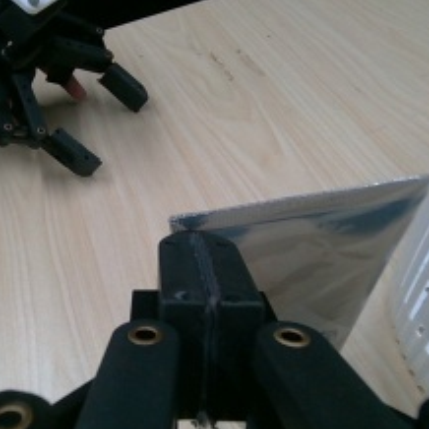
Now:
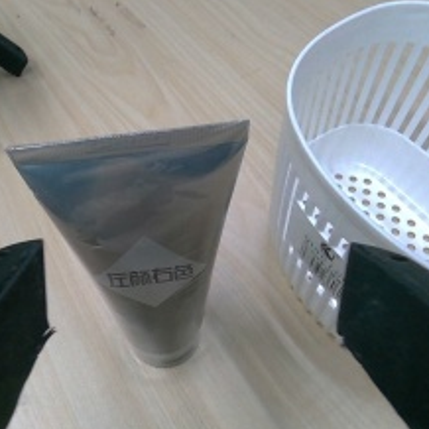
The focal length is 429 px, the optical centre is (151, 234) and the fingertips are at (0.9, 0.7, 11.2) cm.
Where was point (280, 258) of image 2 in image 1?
[400, 336]
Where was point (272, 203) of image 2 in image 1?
[396, 275]
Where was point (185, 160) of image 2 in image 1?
[357, 219]
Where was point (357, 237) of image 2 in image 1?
out of view
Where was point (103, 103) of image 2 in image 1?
[216, 146]
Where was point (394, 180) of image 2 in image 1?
out of view
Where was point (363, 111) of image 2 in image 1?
out of view
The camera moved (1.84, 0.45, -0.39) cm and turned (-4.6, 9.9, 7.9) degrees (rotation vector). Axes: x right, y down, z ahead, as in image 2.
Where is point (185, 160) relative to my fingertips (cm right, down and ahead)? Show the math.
Same point in image 1: (357, 219)
Lens distortion: small
Without the rotation = (357, 219) rotated by (4.6, -9.9, -7.9) degrees = (267, 165)
Shift in x = 267 − 185 = 82 px
Pixels from centre = 267 − 151 = 116 px
Depth = (focal length × move right − pixels from centre × move ahead) / shift = (429 × 1.84 − 116 × (-0.39)) / 82 = (789.36 − (-45.24)) / 82 = 834.6 / 82 = 10.2 cm
Right of the camera = (x − centre x) × depth / focal length = (185 − 151) × 10.2 / 429 = 0.8 cm
Down from the camera = (y − centre y) × depth / focal length = (160 − 234) × 10.2 / 429 = -1.8 cm
From the fingertips = (right, down, depth) − fingertips = (0.8, -1.8, 10.2) − (0.9, 0.7, 11.2) = (-0.1, -2.5, -1.0) cm
Between the fingers? no
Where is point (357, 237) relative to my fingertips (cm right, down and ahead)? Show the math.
Same point in image 1: out of view, so can't triangulate
Depth by eye ≈ 14.6 cm
Right of the camera = (x − centre x) × depth / focal length = (357 − 151) × 14.6 / 429 = 7.0 cm
Down from the camera = (y − centre y) × depth / focal length = (237 − 234) × 14.6 / 429 = 0.1 cm
From the fingertips = (right, down, depth) − fingertips = (7.0, 0.1, 14.6) − (0.9, 0.7, 11.2) = (6.1, -0.6, 3.4) cm
Between the fingers? no
